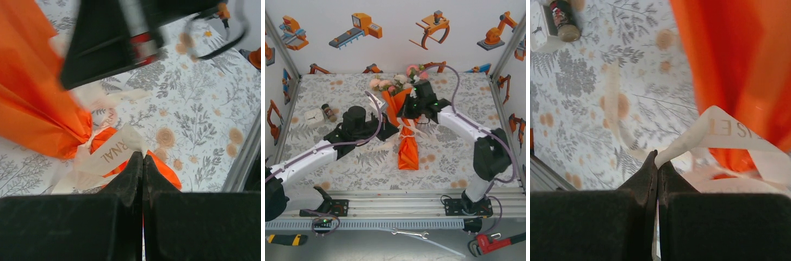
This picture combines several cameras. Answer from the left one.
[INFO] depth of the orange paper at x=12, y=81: 27.7 centimeters.
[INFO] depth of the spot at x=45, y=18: 32.0 centimeters.
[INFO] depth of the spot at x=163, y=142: 39.9 centimeters.
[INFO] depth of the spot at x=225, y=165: 42.8 centimeters.
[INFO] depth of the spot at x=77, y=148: 29.9 centimeters.
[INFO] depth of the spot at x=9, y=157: 30.8 centimeters.
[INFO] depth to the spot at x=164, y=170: 32.1 centimeters.
